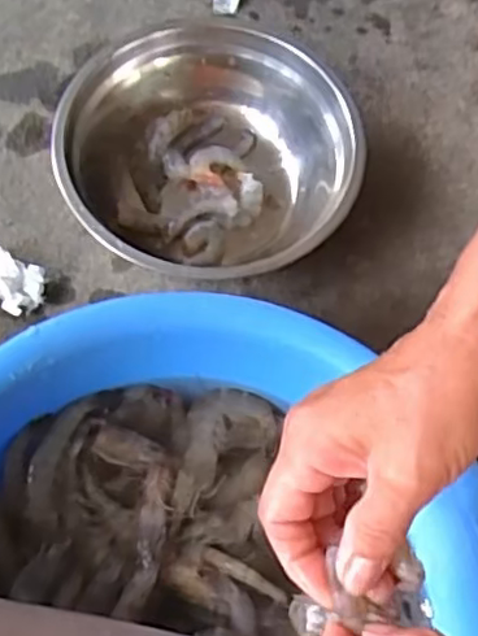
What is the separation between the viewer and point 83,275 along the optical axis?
0.562 m

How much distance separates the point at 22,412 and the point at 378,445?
0.222 metres

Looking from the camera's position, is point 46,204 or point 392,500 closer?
point 392,500

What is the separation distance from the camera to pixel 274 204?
59.3 cm

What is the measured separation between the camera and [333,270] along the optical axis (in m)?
0.572

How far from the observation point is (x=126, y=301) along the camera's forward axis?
0.431 m

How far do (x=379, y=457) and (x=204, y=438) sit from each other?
0.616 feet

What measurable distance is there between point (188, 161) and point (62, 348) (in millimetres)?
235

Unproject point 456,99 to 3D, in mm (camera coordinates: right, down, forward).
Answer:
(177, -179, 643)

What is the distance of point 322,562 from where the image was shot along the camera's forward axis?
1.047 ft

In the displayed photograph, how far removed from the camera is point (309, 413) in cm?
30.7

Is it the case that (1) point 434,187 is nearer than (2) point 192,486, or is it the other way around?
(2) point 192,486

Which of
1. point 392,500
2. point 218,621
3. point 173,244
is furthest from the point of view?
point 173,244

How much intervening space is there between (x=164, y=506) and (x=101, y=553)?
1.74 inches

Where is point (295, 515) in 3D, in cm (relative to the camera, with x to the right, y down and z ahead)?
(2.3, 8.1, 31.6)

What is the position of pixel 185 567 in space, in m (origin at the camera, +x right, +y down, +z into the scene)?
(-0.031, 0.144, 0.440)

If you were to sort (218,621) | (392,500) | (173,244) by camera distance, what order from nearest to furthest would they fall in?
1. (392,500)
2. (218,621)
3. (173,244)

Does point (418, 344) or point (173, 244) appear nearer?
point (418, 344)

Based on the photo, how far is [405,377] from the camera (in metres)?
0.296

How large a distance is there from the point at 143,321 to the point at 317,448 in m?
0.160

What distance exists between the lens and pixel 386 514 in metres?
0.299

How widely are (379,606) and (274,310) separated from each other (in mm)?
173

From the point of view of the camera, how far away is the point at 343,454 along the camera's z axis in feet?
0.990
